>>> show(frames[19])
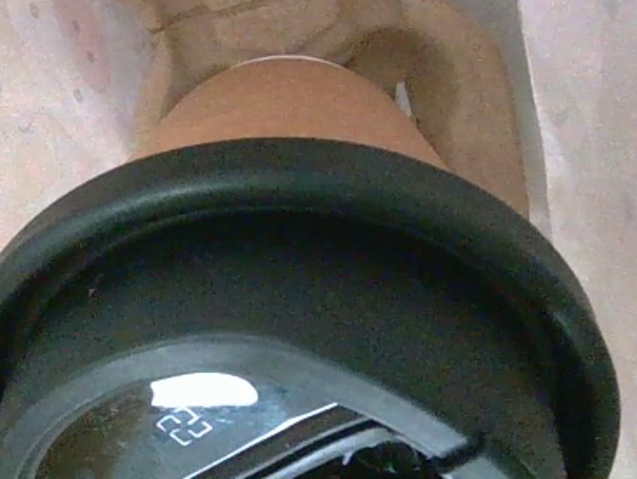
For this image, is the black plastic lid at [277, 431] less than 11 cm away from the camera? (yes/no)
yes
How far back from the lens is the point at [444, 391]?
6.5 cm
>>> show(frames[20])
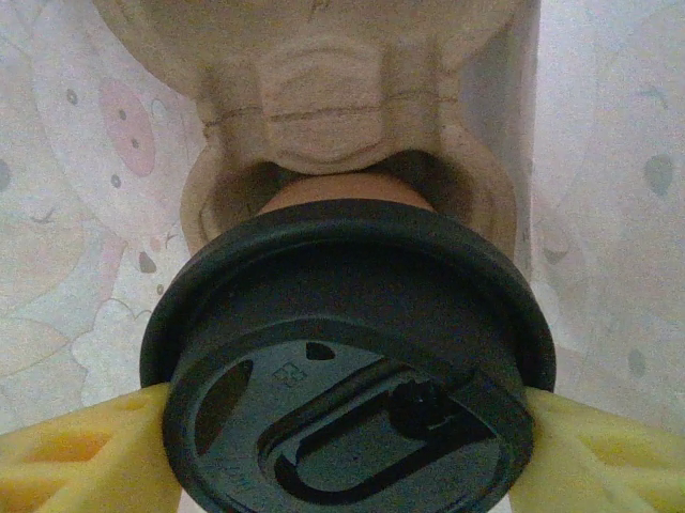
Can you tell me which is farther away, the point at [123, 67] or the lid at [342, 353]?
the point at [123, 67]
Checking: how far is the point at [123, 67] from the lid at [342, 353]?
13.9 cm
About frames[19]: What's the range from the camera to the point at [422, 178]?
7.3 cm
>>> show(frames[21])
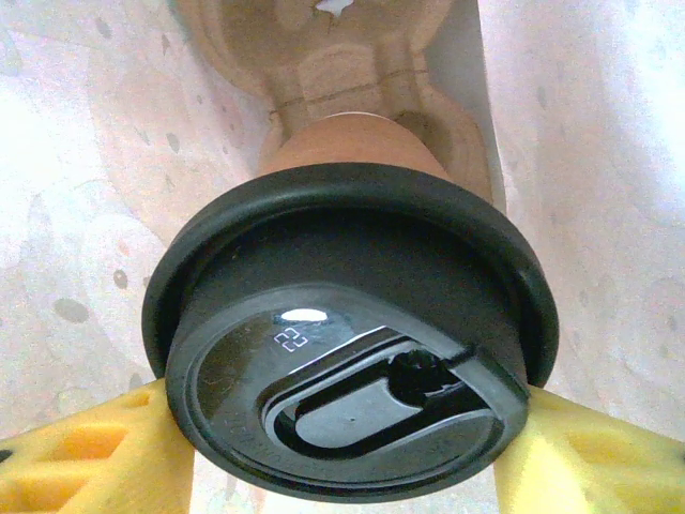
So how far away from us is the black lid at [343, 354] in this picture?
6.9 cm
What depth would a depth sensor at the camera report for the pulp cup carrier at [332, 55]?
17.8 cm
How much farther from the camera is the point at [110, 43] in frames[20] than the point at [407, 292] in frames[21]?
8.1 cm
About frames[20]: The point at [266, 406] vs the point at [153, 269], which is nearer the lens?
the point at [266, 406]
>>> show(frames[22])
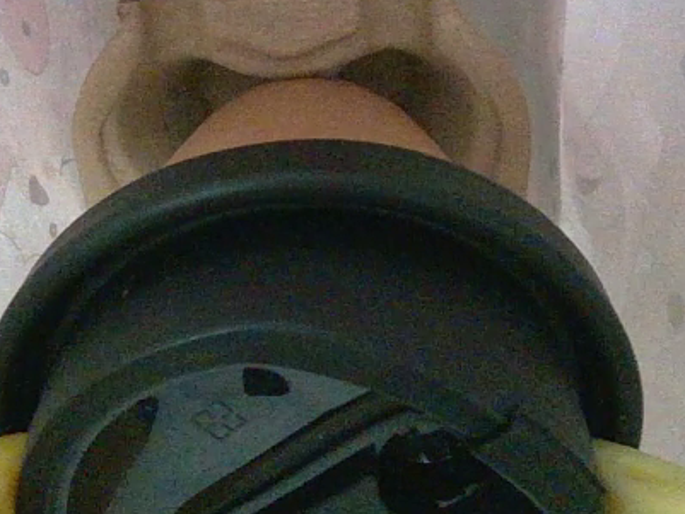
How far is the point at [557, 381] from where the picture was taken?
7.8 cm
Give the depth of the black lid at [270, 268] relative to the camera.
7.0 cm
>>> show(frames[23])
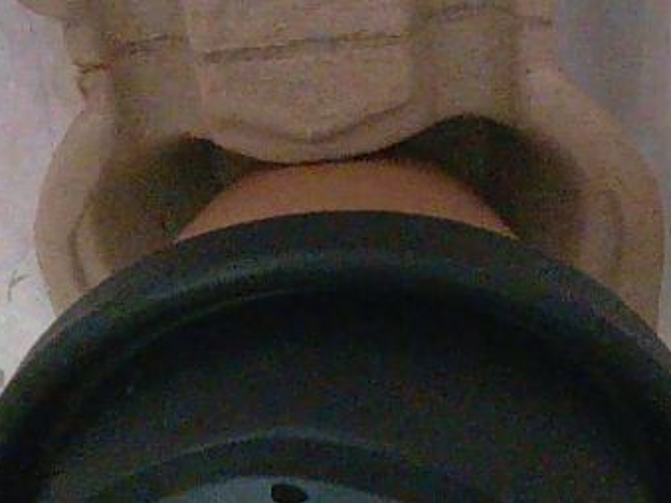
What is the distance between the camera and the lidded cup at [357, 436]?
6.4 cm
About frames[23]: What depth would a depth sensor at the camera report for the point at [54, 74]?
16.0 cm
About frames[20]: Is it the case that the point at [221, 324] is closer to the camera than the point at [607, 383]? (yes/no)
yes
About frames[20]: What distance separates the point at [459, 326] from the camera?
7.3 cm
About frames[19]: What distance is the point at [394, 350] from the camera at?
6.5 cm
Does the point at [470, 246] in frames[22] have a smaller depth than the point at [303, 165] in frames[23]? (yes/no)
yes
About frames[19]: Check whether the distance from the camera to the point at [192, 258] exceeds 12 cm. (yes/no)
no
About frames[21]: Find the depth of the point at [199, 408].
7.9 cm
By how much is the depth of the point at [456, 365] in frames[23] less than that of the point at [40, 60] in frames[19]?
8.9 cm
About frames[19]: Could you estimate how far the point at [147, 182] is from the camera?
6.9 cm
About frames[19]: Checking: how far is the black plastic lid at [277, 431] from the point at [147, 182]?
2.9 cm
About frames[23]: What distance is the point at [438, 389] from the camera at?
7.1 cm
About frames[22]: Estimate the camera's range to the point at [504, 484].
7.5 cm
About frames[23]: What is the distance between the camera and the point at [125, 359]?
8.1 cm
